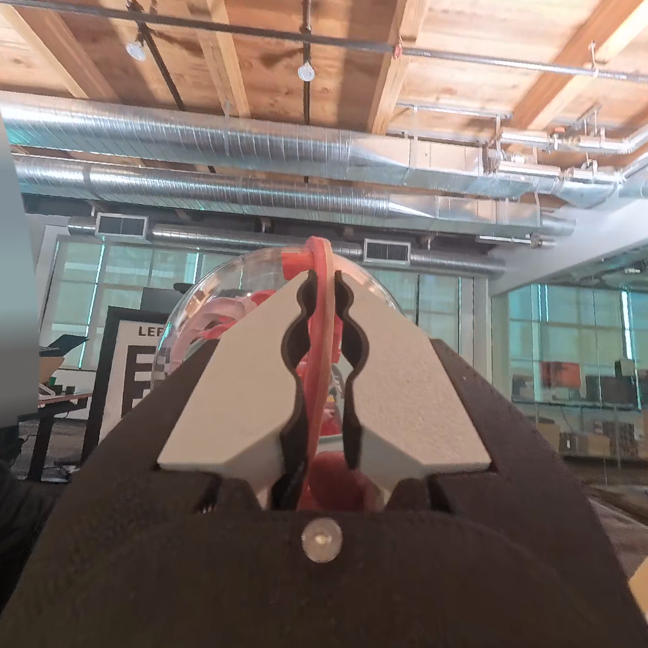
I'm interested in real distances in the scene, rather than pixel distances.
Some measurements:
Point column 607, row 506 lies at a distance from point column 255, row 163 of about 15 feet.
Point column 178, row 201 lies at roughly 12 feet from the camera.
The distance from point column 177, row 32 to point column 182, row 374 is 11 feet.
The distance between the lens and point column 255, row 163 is 10 feet.
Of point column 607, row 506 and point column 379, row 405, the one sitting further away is point column 607, row 506.
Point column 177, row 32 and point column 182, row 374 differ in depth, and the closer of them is point column 182, row 374.
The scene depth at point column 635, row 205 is 10 feet.
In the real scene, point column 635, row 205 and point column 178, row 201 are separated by 15 feet, point to point.
